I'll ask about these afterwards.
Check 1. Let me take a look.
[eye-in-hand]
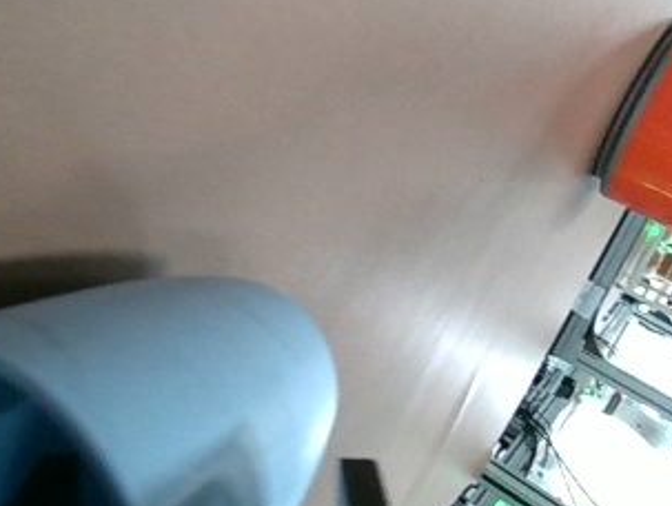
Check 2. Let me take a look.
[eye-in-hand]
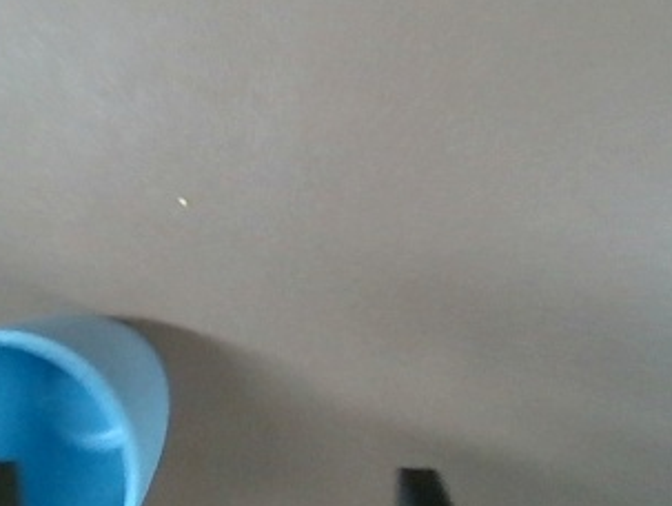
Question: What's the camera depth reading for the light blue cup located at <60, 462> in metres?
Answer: Relative to the camera, the light blue cup located at <60, 462> sits at a depth of 0.316 m.

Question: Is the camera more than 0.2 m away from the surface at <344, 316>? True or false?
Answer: True

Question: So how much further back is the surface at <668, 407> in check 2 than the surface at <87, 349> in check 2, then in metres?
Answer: The difference in camera distance, the surface at <668, 407> in check 2 minus the surface at <87, 349> in check 2, is 0.093 m.

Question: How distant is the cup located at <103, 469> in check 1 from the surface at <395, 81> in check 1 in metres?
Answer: The direct distance between the surface at <395, 81> in check 1 and the cup located at <103, 469> in check 1 works out to 0.202 m.

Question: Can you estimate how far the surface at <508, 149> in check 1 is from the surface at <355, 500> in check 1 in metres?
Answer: The segment joining the surface at <355, 500> in check 1 and the surface at <508, 149> in check 1 has a length of 0.365 m.

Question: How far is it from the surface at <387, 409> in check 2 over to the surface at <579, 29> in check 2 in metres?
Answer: A string stretched from the surface at <387, 409> in check 2 to the surface at <579, 29> in check 2 would measure 0.156 m.

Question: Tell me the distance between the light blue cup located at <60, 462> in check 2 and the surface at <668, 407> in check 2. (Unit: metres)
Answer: The light blue cup located at <60, 462> in check 2 and the surface at <668, 407> in check 2 sit about 0.225 m from each other.

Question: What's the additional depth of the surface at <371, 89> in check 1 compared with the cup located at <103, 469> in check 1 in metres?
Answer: The surface at <371, 89> in check 1 is more remote from the camera than the cup located at <103, 469> in check 1 by 0.159 m.

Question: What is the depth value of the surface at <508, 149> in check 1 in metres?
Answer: By my estimate, the surface at <508, 149> in check 1 is 0.485 m from the camera.

